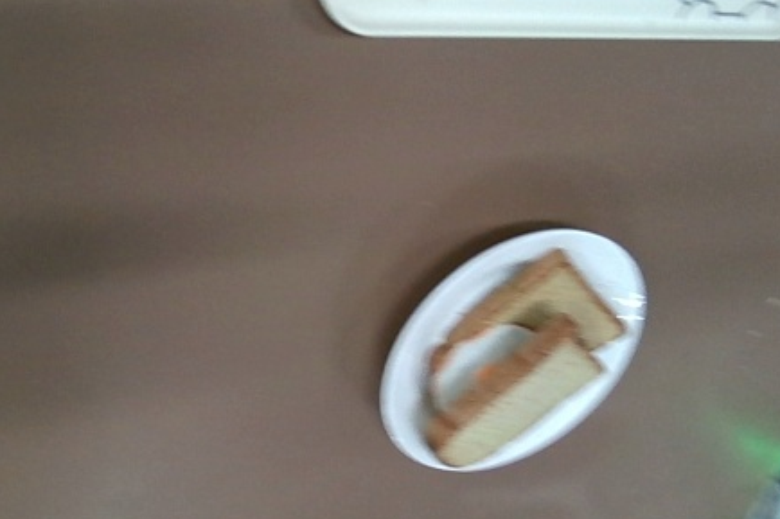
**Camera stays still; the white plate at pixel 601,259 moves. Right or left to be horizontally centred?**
left

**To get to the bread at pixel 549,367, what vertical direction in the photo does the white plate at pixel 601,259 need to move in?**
down

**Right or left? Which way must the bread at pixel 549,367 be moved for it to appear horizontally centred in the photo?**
left

